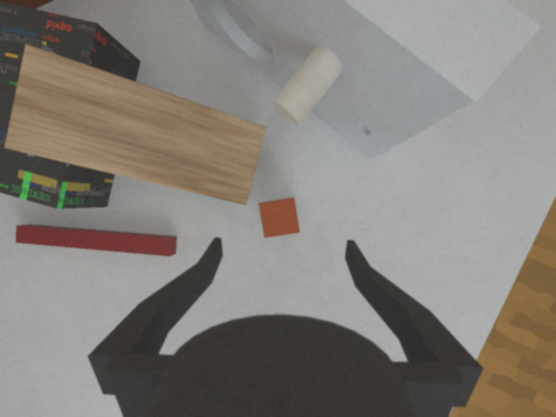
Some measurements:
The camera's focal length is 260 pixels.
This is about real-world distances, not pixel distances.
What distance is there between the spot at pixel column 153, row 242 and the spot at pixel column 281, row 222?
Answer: around 4.2 inches
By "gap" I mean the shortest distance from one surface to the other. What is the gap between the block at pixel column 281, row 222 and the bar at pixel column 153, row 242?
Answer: around 3.0 inches
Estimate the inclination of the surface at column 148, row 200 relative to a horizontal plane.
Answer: around 0 deg
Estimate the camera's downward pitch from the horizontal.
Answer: around 85 deg
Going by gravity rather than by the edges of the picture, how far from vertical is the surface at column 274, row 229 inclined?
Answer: around 90 deg
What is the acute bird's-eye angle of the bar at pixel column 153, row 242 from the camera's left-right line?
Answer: around 4 deg
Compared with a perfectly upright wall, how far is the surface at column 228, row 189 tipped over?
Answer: around 67 deg
